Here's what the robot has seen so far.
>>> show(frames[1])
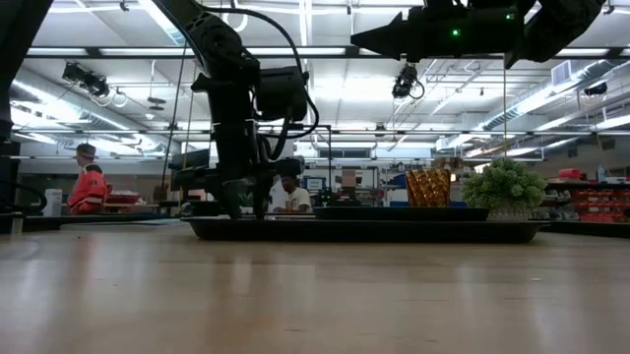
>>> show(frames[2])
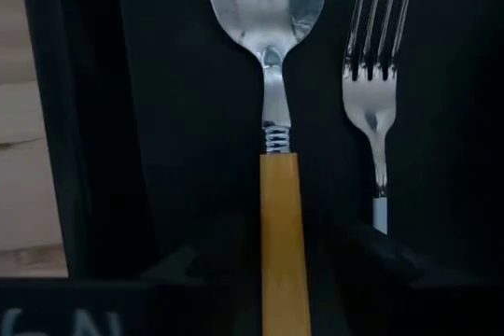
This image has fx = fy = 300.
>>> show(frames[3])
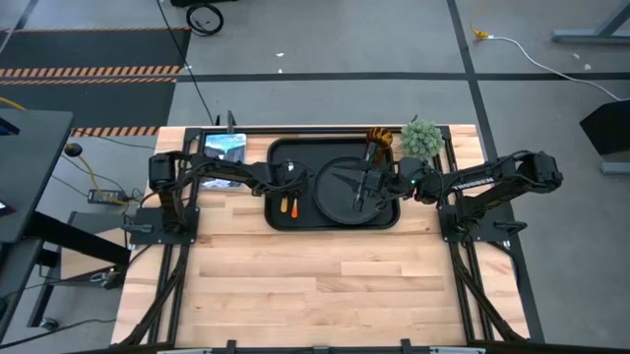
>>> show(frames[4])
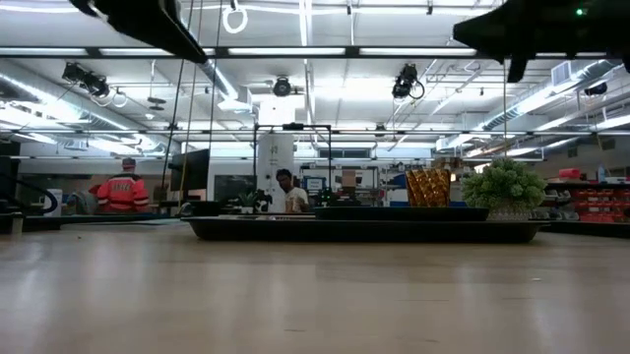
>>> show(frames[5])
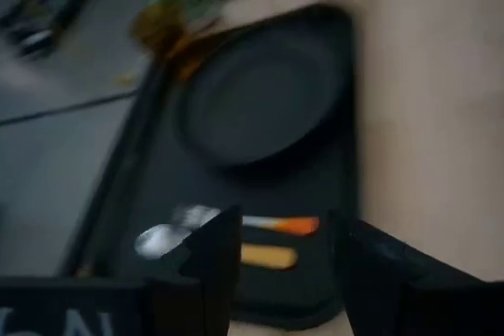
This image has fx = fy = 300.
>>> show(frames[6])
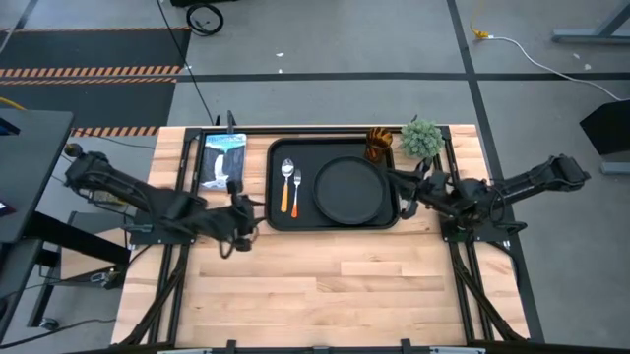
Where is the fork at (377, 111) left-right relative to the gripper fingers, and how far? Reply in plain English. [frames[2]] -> Roughly 35 millimeters right for the fork at (377, 111).
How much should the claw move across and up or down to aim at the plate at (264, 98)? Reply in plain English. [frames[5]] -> Move 7 millimeters left and 4 millimeters up.
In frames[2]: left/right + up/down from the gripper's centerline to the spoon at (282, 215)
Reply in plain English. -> 3 millimeters left and 7 millimeters up should do it.
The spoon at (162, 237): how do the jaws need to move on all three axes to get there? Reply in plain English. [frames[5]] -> 140 millimeters left, 160 millimeters down and 243 millimeters forward in the gripper frame.
